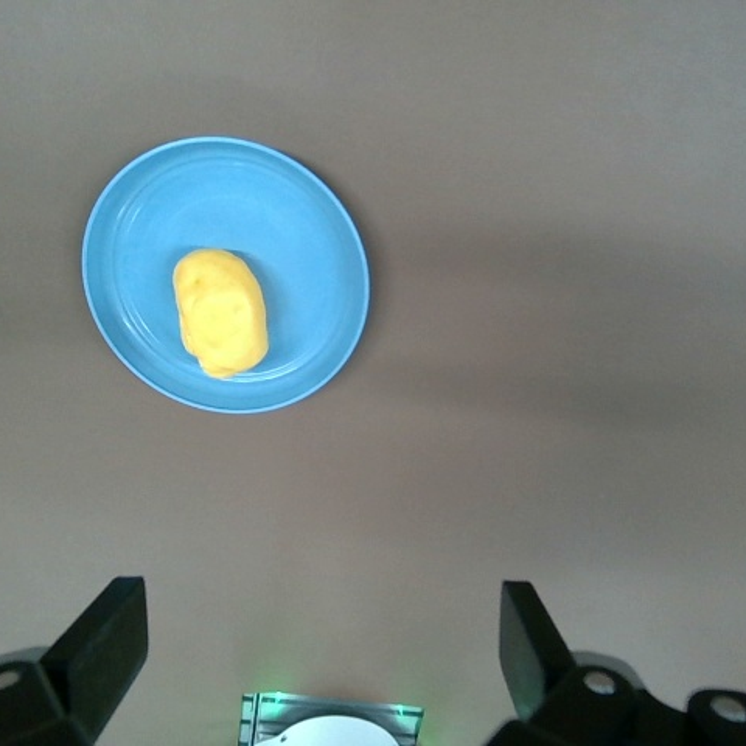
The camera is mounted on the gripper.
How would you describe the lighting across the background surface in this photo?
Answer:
It is soft and uneven, with some blurry darker shadows.
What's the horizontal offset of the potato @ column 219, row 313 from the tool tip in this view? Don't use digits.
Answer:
Left: eight centimetres.
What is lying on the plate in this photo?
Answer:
a yellow, potato-like lump
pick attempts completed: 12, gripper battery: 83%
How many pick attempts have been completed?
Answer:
12 attempts
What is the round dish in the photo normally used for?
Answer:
serving food
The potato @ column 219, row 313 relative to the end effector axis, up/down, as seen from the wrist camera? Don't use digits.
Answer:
Up: seven centimetres.
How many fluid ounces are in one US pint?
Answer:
16 fluid ounces
